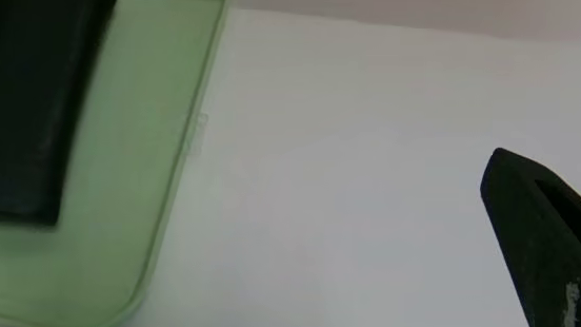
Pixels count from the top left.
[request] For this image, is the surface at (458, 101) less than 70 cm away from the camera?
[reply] yes
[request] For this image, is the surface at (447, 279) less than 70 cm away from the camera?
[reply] yes
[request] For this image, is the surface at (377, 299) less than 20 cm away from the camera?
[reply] no
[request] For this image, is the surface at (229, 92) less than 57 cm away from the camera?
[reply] yes
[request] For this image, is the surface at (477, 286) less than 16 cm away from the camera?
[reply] no
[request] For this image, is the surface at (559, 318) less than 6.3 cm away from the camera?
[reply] no
